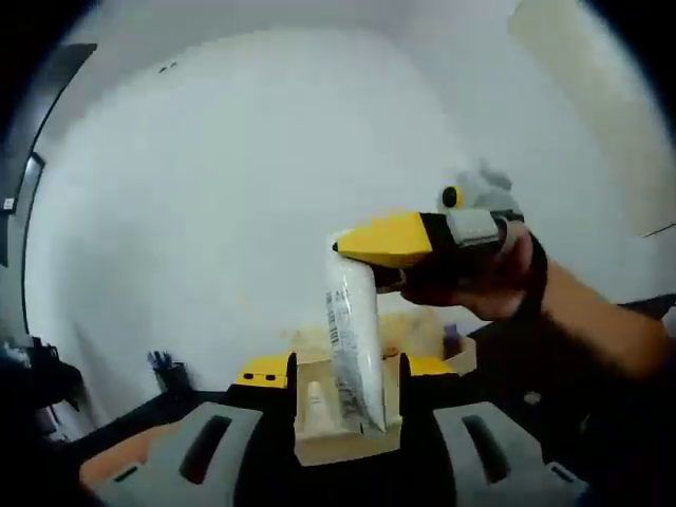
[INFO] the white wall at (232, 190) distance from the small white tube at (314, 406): 0.569 metres.
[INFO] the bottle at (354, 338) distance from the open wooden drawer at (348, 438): 0.208 metres.
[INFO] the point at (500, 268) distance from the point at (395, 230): 0.108 metres.
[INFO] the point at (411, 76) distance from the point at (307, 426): 1.240 metres.
